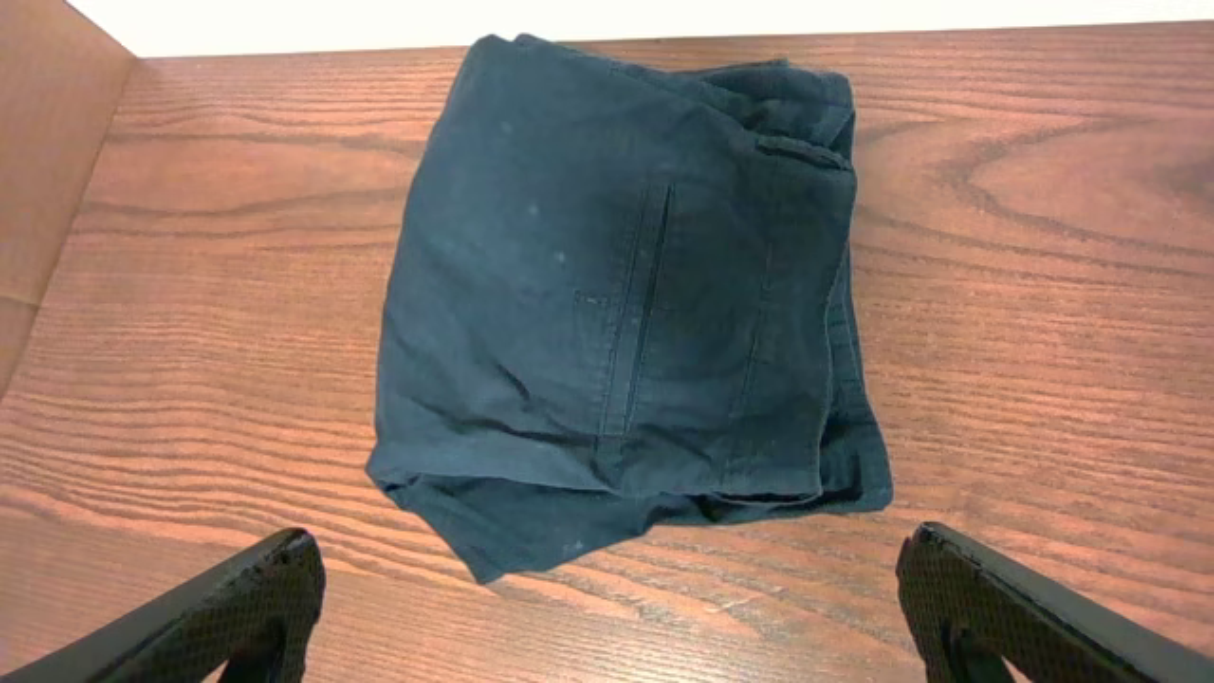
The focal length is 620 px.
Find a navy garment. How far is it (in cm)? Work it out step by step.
Position in the image: (621, 376)
Edges: (588, 56), (635, 535)
Apparent span = sqrt((635 - 588)^2 + (535 - 56)^2) = 481 px
Real span: about 24.7 cm
Depth = focal length * real span / apparent span = 620 * 24.7 / 481 = 31.8 cm
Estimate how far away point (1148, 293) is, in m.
0.307
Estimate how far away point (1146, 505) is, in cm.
28.1
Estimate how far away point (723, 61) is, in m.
0.390
